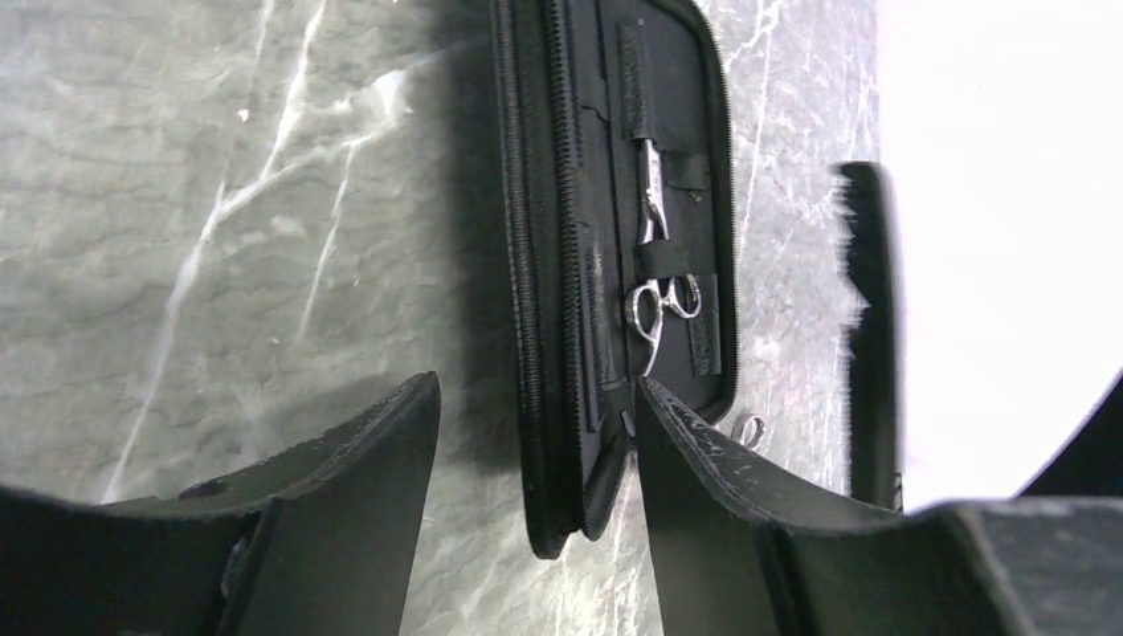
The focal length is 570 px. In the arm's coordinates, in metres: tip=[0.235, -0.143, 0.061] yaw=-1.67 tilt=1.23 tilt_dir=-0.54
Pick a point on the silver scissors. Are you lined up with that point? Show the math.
Silver scissors: pixel (653, 221)
Spot straight below the gripper: (533, 388)
Offset right in the picture ~ 0.117 m
Offset up in the picture ~ 0.080 m
Picture right, in the arm's axes = (cos(yaw), sin(yaw)) = (cos(-1.67), sin(-1.67)) = (-0.099, -0.995)
Picture up, in the arm's axes = (-sin(yaw), cos(yaw)) = (0.995, -0.099)
Move = offset right * picture right + offset up * picture up = 0.117 * (-0.099, -0.995) + 0.080 * (0.995, -0.099) = (0.068, -0.124) m
Goal = tip + move = (0.235, -0.143) + (0.068, -0.124) = (0.303, -0.267) m
Distance to move = sqrt(0.068**2 + (-0.124)**2) = 0.141 m
Lined up (within 0.02 m)? 0.141 >= 0.02, so no
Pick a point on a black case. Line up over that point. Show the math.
Black case: pixel (605, 62)
Spot straight below the gripper: (533, 388)
Offset right in the picture ~ 0.083 m
Offset up in the picture ~ 0.145 m
Picture right, in the arm's axes = (cos(yaw), sin(yaw)) = (cos(-1.67), sin(-1.67)) = (-0.099, -0.995)
Picture up, in the arm's axes = (-sin(yaw), cos(yaw)) = (0.995, -0.099)
Move = offset right * picture right + offset up * picture up = 0.083 * (-0.099, -0.995) + 0.145 * (0.995, -0.099) = (0.136, -0.097) m
Goal = tip + move = (0.235, -0.143) + (0.136, -0.097) = (0.371, -0.240) m
Distance to move = sqrt(0.136**2 + (-0.097)**2) = 0.167 m
Lined up to begin with (within 0.02 m)? 0.167 >= 0.02, so no
